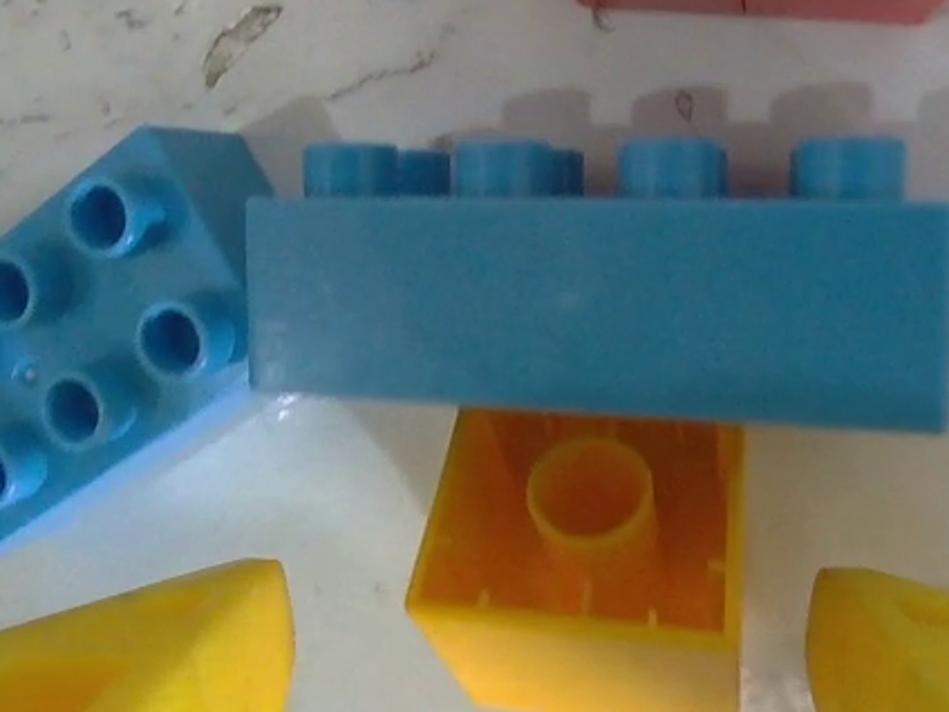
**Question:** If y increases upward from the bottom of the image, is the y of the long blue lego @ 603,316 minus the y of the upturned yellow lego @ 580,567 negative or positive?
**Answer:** positive

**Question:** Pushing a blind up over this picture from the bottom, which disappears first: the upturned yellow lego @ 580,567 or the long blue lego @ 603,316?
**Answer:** the upturned yellow lego

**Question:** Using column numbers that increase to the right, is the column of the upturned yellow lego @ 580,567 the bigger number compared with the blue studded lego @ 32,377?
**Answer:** yes

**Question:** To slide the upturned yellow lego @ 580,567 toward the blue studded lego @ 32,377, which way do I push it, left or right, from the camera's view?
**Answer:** left

